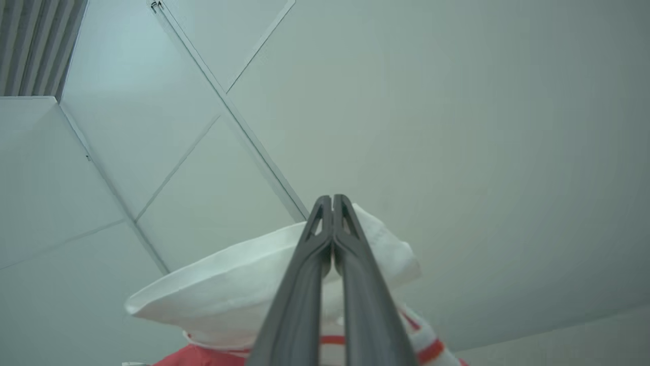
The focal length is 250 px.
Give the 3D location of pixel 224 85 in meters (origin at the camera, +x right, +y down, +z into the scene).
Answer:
(-0.243, -0.238, 0.608)

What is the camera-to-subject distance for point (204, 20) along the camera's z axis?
0.60 metres

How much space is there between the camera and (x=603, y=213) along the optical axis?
0.37 metres

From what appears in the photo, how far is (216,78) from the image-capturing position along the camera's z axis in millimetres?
613

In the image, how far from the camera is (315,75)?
509 millimetres

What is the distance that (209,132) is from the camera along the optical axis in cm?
67.2

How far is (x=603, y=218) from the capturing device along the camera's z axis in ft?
1.21

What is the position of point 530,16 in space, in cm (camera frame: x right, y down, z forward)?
(29.7, -23.9, 34.2)

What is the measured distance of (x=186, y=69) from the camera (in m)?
0.65

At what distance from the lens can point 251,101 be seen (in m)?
0.59

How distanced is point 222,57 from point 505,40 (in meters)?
0.56

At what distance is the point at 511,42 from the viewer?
1.178 ft

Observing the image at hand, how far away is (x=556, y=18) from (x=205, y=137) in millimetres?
746

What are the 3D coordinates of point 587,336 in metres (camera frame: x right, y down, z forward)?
(0.379, 0.221, 0.335)
